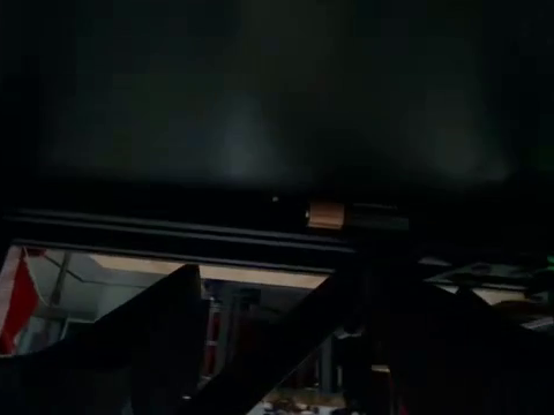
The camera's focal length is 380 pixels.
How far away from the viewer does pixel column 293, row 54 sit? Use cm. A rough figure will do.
11 cm

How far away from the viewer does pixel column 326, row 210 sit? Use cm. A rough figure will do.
19 cm

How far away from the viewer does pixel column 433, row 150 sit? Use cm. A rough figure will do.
14 cm

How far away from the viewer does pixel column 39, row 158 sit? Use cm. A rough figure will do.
17 cm

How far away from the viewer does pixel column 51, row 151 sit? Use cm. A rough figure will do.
16 cm

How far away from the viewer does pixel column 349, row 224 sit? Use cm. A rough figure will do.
19 cm

